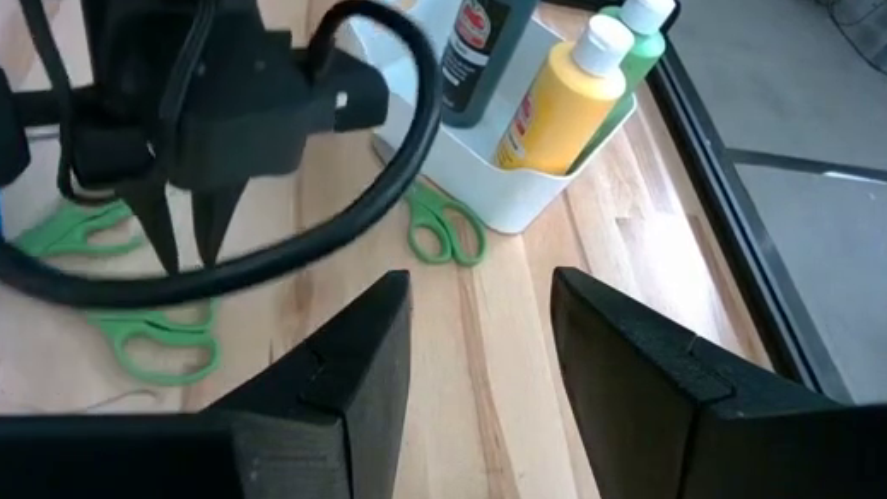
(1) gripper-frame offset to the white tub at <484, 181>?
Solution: Right: 20 mm, then down: 62 mm, then forward: 269 mm
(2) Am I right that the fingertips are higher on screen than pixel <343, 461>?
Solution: Yes
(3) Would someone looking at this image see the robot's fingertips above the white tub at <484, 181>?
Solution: No
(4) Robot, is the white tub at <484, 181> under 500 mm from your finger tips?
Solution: Yes
